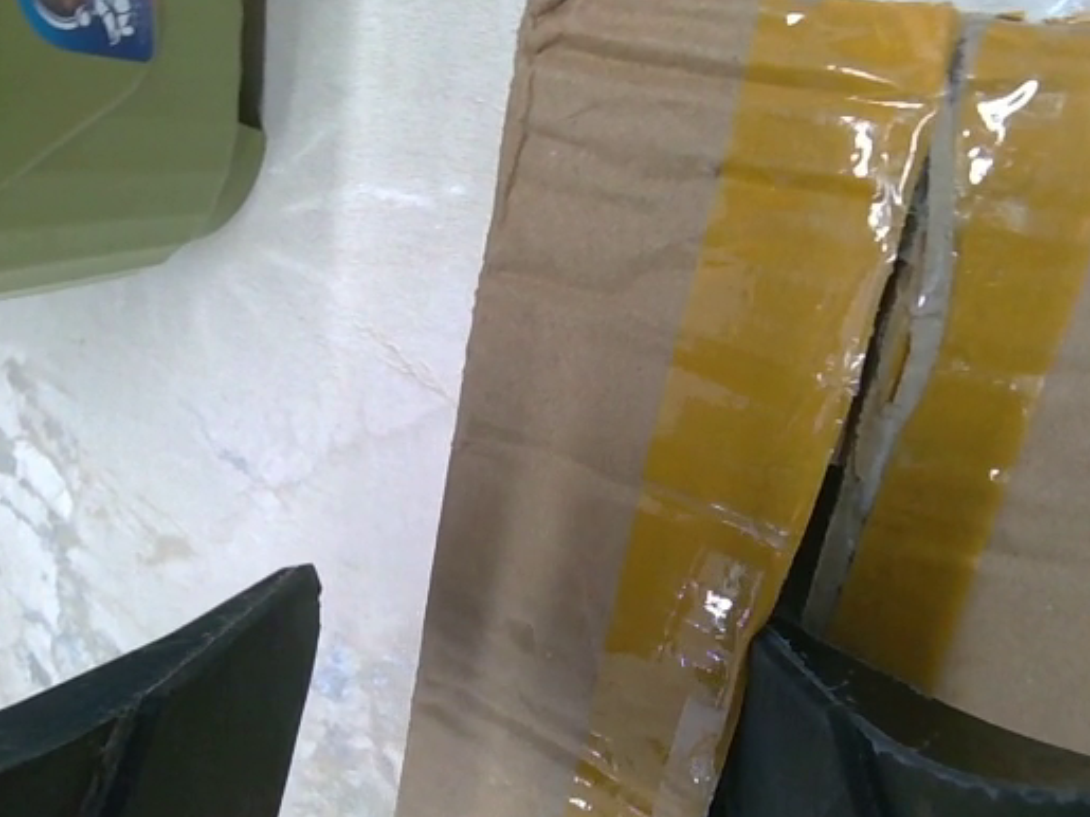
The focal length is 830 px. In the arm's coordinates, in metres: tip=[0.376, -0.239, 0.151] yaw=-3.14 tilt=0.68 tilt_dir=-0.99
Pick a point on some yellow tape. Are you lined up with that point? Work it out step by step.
Yellow tape: pixel (845, 75)
Where the gripper would land if lowered vertically: (505, 589)
Error right in the picture ~ 0.050 m
Error up in the picture ~ 0.082 m
Picture right, in the arm's axes = (cos(yaw), sin(yaw)) = (cos(-3.14), sin(-3.14)) = (-1.000, -0.002)
Picture up, in the arm's axes = (-sin(yaw), cos(yaw)) = (0.002, -1.000)
Move = error right * picture right + error up * picture up = 0.050 * (-1.000, -0.002) + 0.082 * (0.002, -1.000) = (-0.050, -0.082) m
Target = tip + move = (0.376, -0.239) + (-0.050, -0.082) = (0.326, -0.321) m
Length of the move = sqrt((-0.050)**2 + (-0.082)**2) = 0.096 m
Lined up (within 0.02 m)? 0.096 >= 0.02, so no
